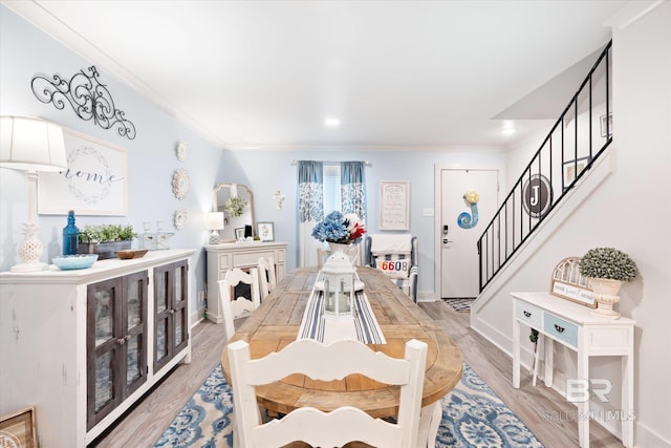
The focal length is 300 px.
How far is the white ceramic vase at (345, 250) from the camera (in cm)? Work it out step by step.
Edges: (329, 251), (358, 251)
Physical size: about 18.1 cm
Apparent size = 358 - 329 = 29 px
Distance = focal length * physical size / apparent size = 300 * 18.1 / 29 = 187.2 cm
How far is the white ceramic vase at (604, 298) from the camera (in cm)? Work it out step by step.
Edges: (606, 278), (606, 317)
Physical size: about 22.0 cm
Apparent size = 317 - 278 = 39 px
Distance = focal length * physical size / apparent size = 300 * 22.0 / 39 = 169.2 cm
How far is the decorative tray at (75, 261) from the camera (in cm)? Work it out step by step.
Edges: (52, 263), (97, 259)
Physical size: about 24.0 cm
Apparent size = sqrt((97 - 52)^2 + (263 - 259)^2) = 45 px
Distance = focal length * physical size / apparent size = 300 * 24.0 / 45 = 160.0 cm
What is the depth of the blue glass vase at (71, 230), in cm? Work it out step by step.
Edges: (71, 210), (70, 255)
Physical size: about 27.4 cm
Apparent size = sqrt((71 - 70)^2 + (255 - 210)^2) = 45 px
Distance = focal length * physical size / apparent size = 300 * 27.4 / 45 = 182.7 cm
